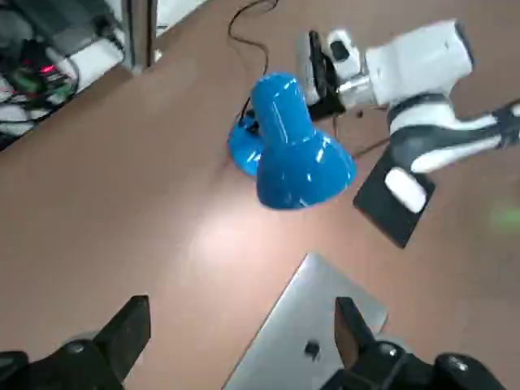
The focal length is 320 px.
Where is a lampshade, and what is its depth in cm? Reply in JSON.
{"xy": [305, 168], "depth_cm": 30.1}
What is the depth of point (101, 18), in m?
0.56
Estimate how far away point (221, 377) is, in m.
0.52
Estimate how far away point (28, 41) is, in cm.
53.3
